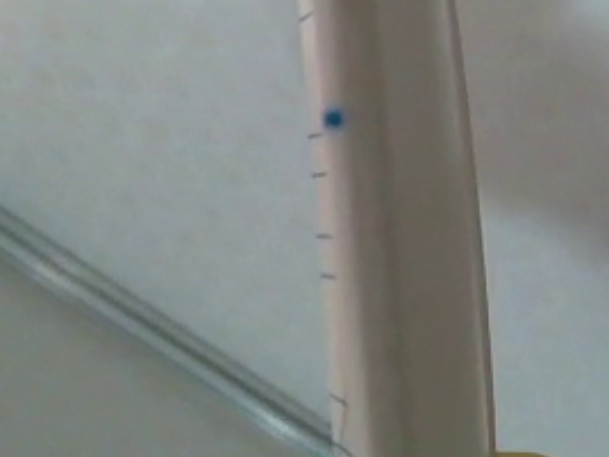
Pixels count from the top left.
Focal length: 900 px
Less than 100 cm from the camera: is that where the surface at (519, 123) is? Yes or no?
Yes
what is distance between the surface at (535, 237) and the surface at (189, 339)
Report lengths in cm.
47.2 cm or so.
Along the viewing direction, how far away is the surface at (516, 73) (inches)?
Depth: 21.5 in.
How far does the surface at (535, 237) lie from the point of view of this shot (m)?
Approximately 0.647 m.
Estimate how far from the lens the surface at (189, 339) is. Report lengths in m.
The camera is 1.004 m from the surface at (189, 339).
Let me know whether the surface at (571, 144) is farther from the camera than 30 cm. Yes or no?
Yes
